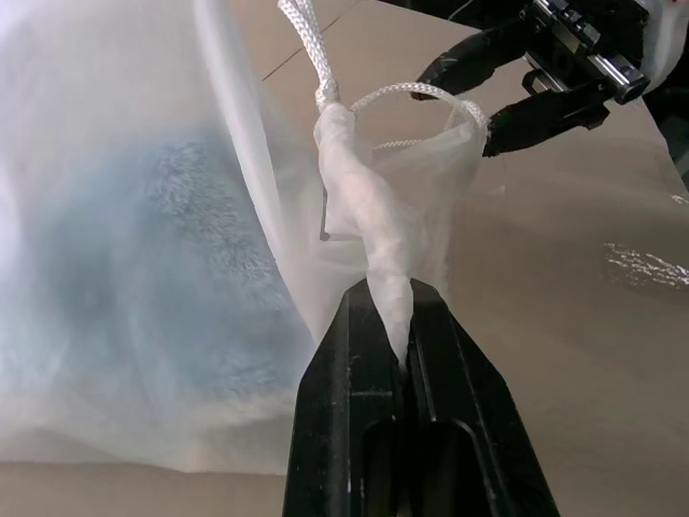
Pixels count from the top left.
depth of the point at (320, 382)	62mm
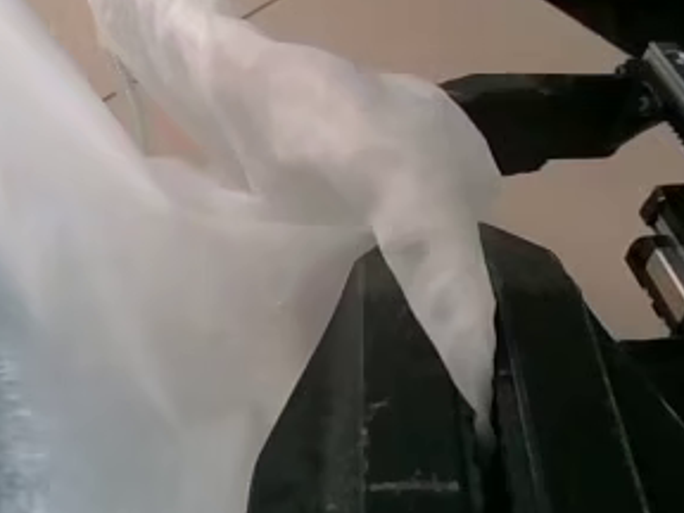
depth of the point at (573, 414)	65mm
